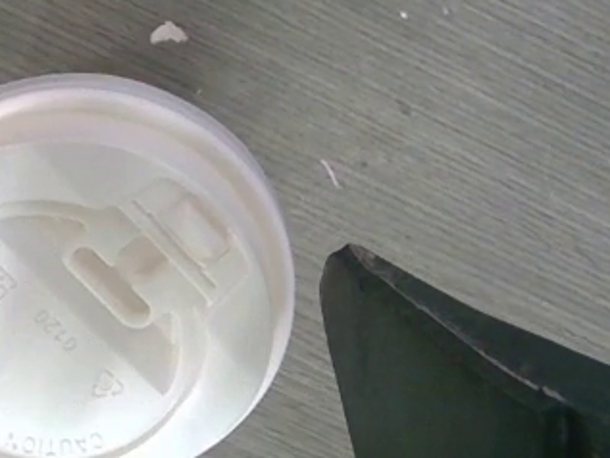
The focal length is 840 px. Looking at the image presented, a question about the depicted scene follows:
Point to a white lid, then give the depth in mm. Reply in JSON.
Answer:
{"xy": [76, 278], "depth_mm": 156}

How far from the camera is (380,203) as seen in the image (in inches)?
10.63

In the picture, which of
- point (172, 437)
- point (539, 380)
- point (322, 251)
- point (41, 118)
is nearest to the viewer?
point (539, 380)

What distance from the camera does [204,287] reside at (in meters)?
0.159

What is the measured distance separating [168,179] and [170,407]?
0.157ft

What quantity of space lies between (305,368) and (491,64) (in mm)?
112

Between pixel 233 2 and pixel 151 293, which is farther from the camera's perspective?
pixel 233 2

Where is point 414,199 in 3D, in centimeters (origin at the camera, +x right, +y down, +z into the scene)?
(3.2, -1.0, 27.1)

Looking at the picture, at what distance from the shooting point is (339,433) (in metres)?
0.298

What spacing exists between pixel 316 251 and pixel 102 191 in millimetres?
128

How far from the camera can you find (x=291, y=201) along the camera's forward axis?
265 millimetres

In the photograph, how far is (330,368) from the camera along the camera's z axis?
28.8cm

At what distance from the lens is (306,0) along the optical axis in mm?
243

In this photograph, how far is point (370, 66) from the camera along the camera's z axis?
0.253 metres

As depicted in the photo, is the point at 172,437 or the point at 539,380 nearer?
the point at 539,380

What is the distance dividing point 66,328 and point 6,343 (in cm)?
1.3

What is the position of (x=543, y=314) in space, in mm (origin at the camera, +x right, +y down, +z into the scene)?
(73, 26, 294)

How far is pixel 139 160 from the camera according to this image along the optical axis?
150 mm
